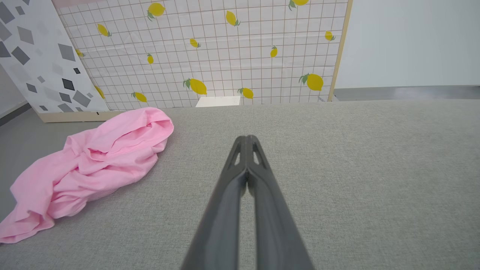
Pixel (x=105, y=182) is 34 millimetres above the table.
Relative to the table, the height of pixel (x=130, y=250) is 0 millimetres.
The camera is 219 millimetres above the table.
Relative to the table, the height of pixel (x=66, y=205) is 27 millimetres.
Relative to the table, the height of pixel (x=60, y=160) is 49 millimetres.
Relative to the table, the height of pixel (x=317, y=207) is 0 millimetres.
